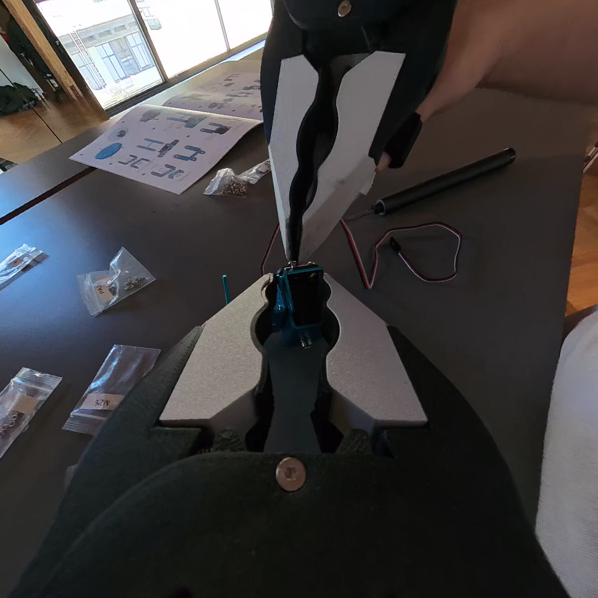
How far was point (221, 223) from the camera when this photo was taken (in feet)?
0.900

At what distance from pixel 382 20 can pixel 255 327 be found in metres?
0.142

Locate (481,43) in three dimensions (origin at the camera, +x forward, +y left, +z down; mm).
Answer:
(146, -106, -149)

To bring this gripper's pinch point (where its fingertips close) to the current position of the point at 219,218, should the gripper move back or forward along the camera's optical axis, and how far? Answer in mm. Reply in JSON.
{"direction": "forward", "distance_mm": 128}

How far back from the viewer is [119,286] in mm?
231

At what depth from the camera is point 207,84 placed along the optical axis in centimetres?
56.8

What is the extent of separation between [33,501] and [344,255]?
0.263m

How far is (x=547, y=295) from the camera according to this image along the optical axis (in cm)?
18.0

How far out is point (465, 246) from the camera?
21.5 centimetres

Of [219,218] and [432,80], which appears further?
[219,218]

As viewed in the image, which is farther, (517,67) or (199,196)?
(199,196)

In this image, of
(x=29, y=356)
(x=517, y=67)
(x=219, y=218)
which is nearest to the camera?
(x=517, y=67)

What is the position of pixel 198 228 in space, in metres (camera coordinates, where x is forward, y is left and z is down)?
(0.274, 0.109, -0.077)

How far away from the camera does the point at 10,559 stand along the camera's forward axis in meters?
0.132

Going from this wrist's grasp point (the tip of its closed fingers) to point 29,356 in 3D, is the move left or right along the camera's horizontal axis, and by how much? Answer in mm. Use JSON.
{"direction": "left", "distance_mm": 220}

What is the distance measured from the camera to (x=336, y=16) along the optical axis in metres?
0.113

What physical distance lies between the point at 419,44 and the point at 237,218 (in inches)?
8.25

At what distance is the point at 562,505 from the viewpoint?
3.90 inches

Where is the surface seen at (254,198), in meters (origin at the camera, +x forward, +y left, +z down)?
(0.294, 0.052, -0.118)

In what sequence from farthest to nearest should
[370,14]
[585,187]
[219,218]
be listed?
[585,187]
[219,218]
[370,14]

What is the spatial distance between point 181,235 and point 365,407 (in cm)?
26.9

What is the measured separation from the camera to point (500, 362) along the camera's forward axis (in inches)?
6.25

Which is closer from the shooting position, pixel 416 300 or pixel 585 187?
pixel 416 300

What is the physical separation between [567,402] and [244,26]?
549.7cm

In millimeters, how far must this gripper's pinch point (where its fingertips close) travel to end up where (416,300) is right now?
99

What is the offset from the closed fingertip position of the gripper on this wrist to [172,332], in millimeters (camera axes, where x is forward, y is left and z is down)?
(49, 102, 41)

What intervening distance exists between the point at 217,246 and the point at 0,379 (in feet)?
0.651
